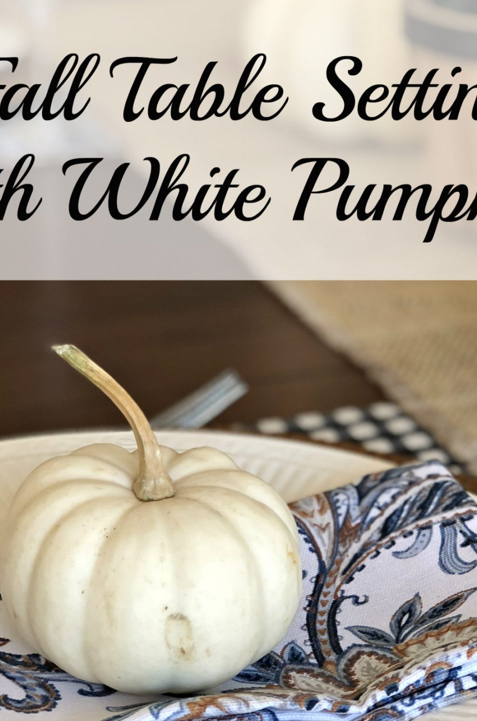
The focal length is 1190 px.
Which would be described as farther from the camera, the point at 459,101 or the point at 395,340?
the point at 459,101

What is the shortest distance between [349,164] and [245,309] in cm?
58

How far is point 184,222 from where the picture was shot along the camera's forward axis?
106 centimetres

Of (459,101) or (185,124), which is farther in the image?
(185,124)

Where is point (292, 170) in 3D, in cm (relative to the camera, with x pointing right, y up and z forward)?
(6, 22, 140)

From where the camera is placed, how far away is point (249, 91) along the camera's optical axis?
1.73 meters

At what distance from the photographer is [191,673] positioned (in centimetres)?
40

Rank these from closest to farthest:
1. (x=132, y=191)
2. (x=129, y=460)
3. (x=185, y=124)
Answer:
(x=129, y=460) < (x=132, y=191) < (x=185, y=124)

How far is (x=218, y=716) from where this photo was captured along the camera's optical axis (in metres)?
0.38

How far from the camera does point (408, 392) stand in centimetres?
82

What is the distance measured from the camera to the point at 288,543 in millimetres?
430

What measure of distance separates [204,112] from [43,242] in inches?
26.1

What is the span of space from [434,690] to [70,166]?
2.81 ft

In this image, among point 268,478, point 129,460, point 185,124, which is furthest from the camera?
point 185,124

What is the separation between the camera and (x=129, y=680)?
0.40 metres

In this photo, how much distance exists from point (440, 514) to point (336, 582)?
5 centimetres

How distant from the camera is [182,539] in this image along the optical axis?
0.40m

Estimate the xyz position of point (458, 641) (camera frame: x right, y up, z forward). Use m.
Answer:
(0.08, -0.10, 0.42)

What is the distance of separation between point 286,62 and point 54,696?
1.30 metres

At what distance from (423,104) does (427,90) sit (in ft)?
0.15

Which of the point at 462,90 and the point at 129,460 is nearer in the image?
the point at 129,460

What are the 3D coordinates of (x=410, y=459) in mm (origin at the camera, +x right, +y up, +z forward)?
(90, -52, 618)

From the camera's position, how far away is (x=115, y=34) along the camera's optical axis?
2053 millimetres
